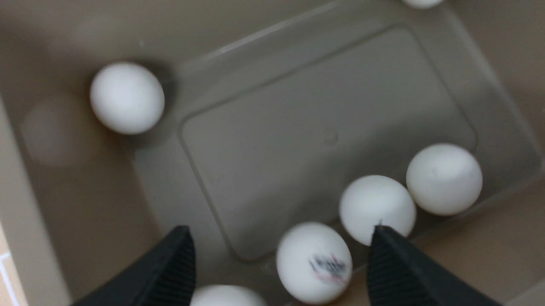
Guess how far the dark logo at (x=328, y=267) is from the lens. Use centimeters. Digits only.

18.8

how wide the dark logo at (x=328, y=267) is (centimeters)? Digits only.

1.7

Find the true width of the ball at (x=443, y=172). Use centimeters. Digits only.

3.8

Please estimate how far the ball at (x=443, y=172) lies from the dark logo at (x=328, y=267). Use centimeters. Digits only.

7.9

